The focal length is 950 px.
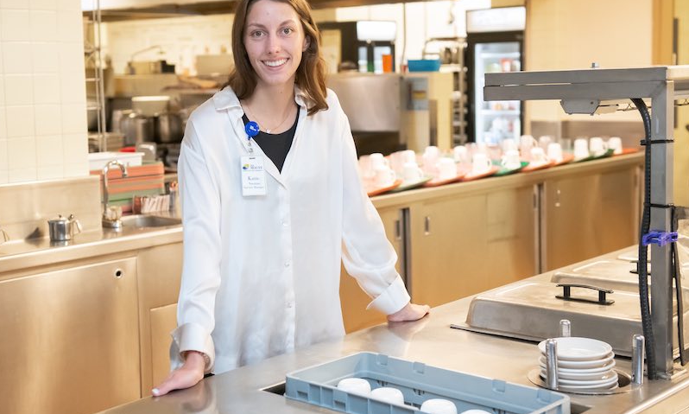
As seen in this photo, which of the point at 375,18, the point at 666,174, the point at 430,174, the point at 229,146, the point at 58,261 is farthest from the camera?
the point at 375,18

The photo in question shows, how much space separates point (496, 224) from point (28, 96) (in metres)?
3.04

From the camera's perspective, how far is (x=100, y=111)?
542cm

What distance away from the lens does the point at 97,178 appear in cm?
405

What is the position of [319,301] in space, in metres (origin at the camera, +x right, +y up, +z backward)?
(-0.07, -0.27, -2.75)

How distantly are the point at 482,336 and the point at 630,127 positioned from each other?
5349mm

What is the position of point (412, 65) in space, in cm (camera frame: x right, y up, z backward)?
(49, 101, -680)

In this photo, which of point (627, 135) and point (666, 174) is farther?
point (627, 135)

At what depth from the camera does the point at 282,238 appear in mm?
2611

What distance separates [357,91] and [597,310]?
462 centimetres

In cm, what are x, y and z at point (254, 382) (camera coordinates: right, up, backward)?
(-20, -39, -211)

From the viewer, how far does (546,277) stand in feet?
9.88

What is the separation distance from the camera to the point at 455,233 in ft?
18.1

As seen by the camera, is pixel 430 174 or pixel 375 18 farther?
pixel 375 18

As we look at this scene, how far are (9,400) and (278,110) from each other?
5.33 ft

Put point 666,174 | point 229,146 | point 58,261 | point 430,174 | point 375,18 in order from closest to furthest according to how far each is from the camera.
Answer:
point 666,174, point 229,146, point 58,261, point 430,174, point 375,18

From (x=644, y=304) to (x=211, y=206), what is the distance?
3.55ft

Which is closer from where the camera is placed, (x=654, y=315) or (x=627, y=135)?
(x=654, y=315)

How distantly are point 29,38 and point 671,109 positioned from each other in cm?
272

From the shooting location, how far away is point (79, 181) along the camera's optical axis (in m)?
3.99

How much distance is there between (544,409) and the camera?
1.77m

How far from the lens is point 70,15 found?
3935 mm

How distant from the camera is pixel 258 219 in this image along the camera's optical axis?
2583 millimetres
